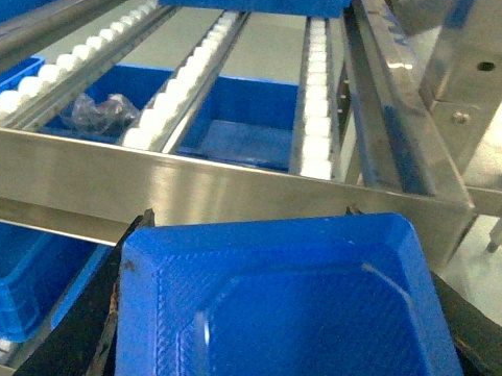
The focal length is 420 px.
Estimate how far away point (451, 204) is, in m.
0.25
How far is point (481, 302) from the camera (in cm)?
117.1
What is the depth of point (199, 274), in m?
0.06
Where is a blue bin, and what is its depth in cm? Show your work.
Pixel: (316, 295)
Opposite edges: (120, 295), (435, 295)
Span in the image = 435 − 120 = 315 px
True span ≈ 4.8 cm
Depth = focal length × true span / span in the image = 420 × 4.8 / 315 = 6.4 cm
